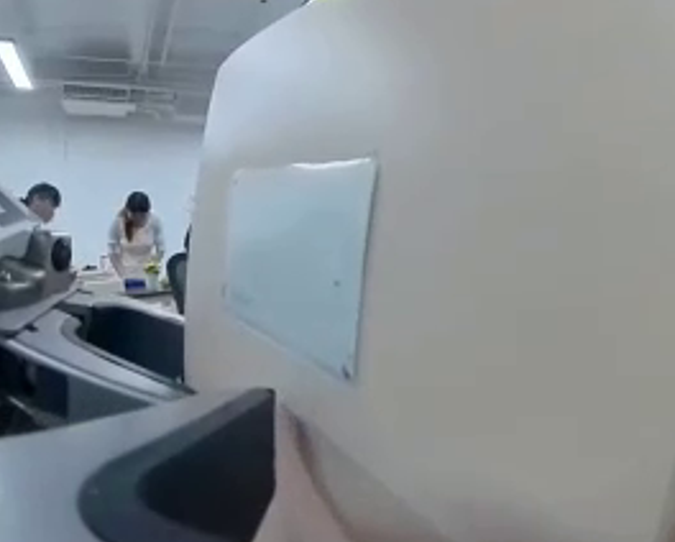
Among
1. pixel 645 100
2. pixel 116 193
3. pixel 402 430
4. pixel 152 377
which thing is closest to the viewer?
pixel 645 100

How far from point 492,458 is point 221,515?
53 millimetres

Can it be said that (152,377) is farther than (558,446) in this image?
Yes

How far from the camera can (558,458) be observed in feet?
0.161

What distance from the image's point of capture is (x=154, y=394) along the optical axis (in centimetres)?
15.7

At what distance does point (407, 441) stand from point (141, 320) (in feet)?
0.747

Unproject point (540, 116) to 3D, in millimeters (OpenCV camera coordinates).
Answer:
(29, -23, 48)

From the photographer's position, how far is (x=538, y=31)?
0.155ft

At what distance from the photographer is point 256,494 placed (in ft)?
0.286

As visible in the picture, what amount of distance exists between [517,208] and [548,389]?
0.028m

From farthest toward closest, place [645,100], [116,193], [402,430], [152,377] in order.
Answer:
[116,193] → [152,377] → [402,430] → [645,100]

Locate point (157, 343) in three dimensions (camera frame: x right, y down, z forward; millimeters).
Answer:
(-116, 47, 256)

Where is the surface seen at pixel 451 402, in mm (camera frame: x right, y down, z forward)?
(18, 23, 64)

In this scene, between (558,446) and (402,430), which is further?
(402,430)

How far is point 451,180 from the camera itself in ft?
0.203

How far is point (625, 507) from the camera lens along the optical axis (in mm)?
42

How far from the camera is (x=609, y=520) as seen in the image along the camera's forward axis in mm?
44

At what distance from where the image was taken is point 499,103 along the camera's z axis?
5.4cm

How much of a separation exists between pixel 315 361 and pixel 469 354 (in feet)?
0.147

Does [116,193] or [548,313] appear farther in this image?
[116,193]

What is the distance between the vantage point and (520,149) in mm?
51

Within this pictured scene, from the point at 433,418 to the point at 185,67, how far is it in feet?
19.938

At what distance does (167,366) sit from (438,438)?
22.8 cm
